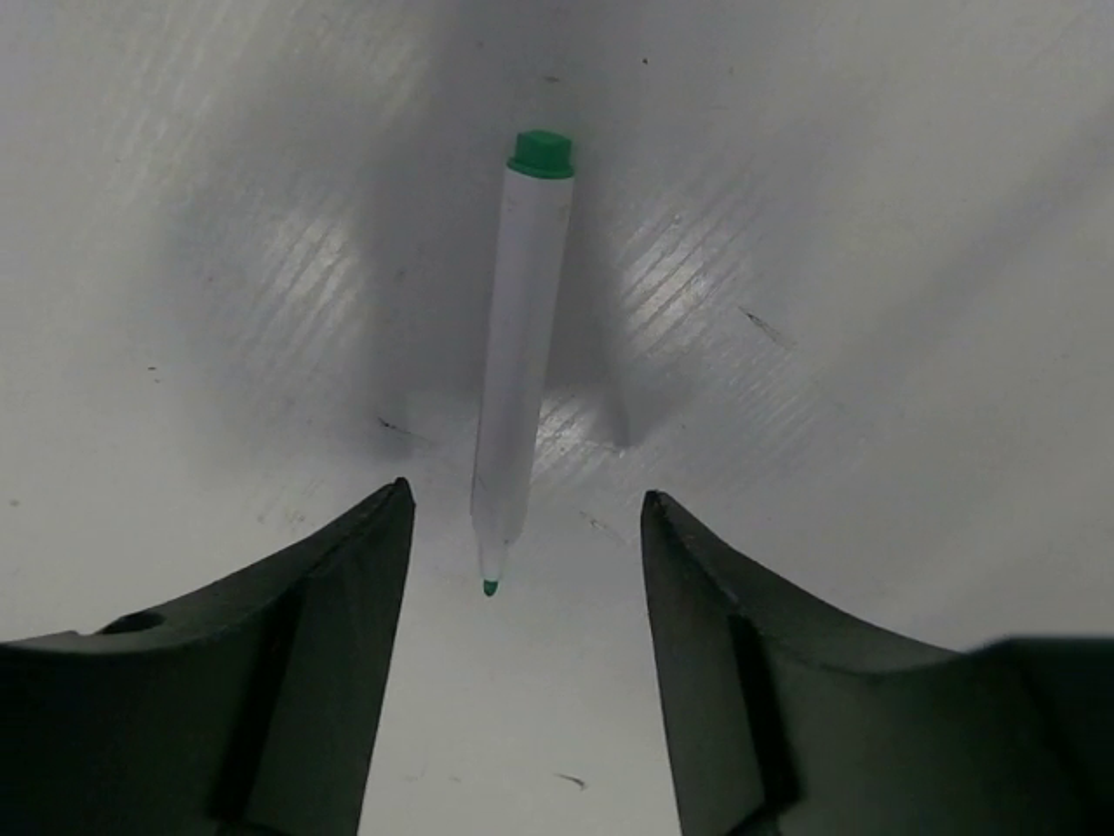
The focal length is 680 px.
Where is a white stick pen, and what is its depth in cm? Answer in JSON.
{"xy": [540, 169], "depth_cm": 12.9}
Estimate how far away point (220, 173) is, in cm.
12.9
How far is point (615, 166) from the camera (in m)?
0.13
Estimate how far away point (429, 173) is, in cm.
13.1
